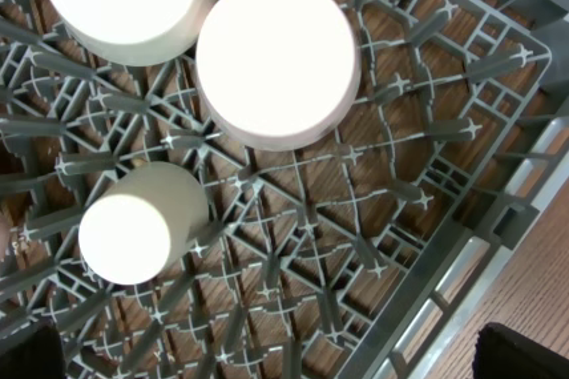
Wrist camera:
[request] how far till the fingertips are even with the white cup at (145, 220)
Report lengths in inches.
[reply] about 6.0 inches
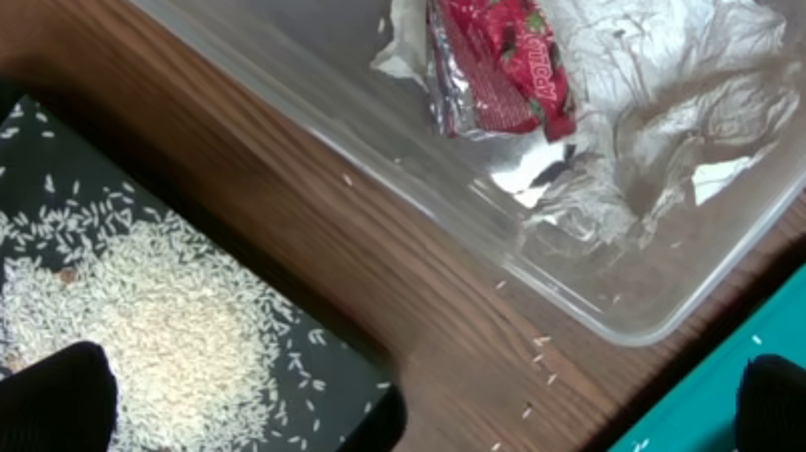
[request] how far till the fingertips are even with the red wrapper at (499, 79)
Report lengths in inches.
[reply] about 7.7 inches
